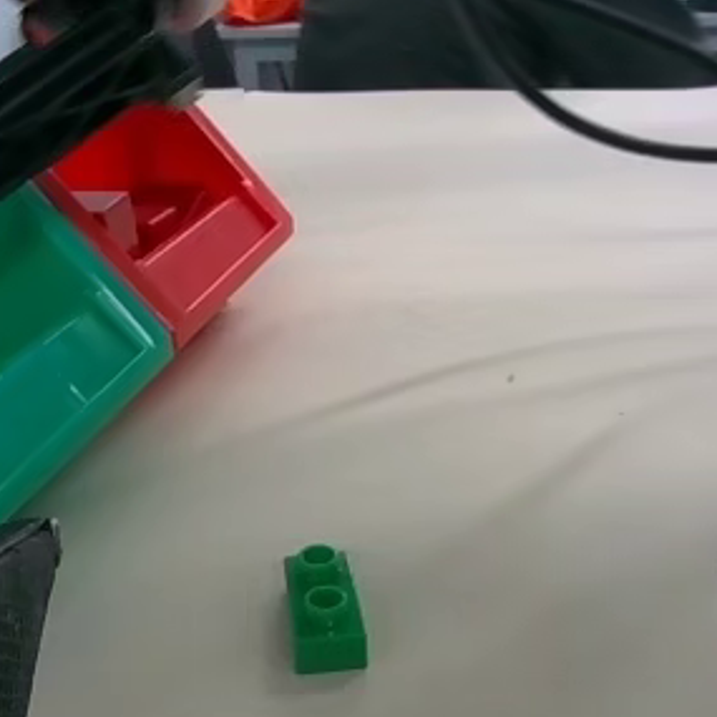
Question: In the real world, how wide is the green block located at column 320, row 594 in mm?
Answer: About 15 millimeters.

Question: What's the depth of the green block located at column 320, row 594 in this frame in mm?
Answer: About 211 millimeters.

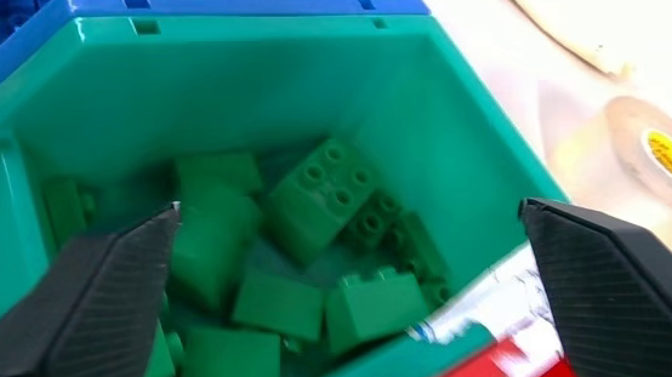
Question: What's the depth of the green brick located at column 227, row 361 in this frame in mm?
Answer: About 148 millimeters.

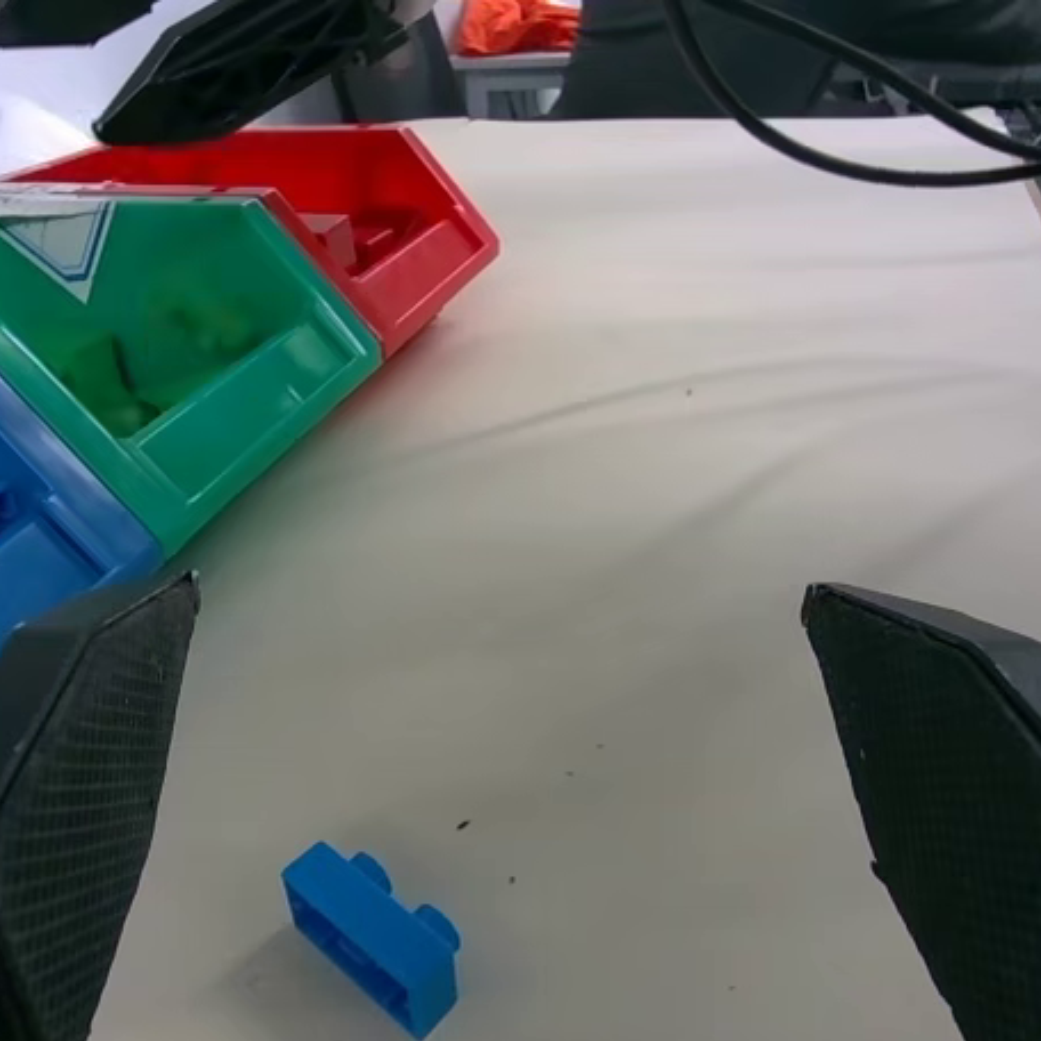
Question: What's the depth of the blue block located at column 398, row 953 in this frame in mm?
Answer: About 135 millimeters.

